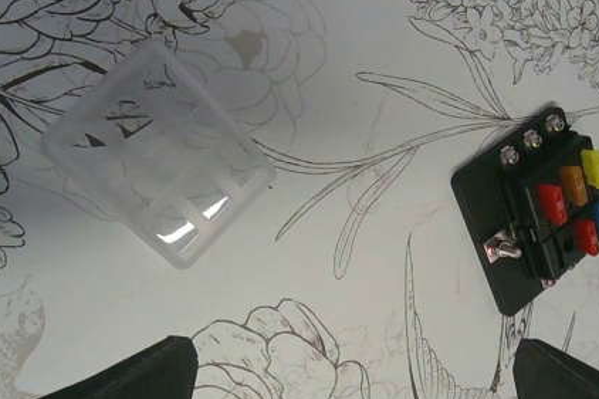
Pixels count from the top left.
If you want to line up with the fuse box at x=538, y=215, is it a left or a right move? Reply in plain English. With the gripper as reference, the fuse box at x=538, y=215 sits to the right.
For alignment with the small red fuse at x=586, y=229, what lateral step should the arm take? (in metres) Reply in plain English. Compared with the fingertips, the small red fuse at x=586, y=229 sits off to the side by 0.116 meters to the right.
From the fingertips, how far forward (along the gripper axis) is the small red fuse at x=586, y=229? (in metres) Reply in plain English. In the gripper's forward direction, the gap from the tips to the small red fuse at x=586, y=229 measures 0.108 meters.
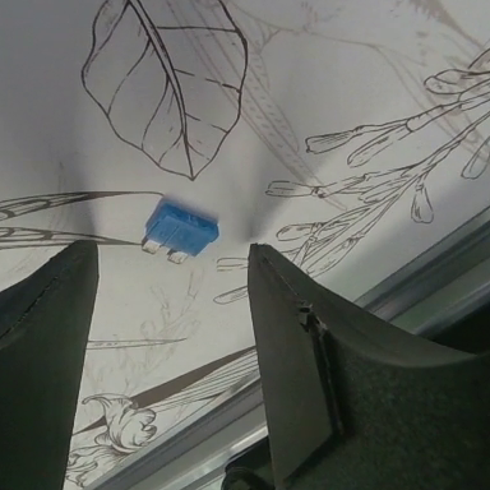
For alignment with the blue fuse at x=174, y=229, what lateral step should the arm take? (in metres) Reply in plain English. Compared with the fingertips, the blue fuse at x=174, y=229 sits off to the side by 0.004 meters to the right.
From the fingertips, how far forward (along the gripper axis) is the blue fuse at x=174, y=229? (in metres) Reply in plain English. In the gripper's forward direction, the gap from the tips to the blue fuse at x=174, y=229 measures 0.007 meters.
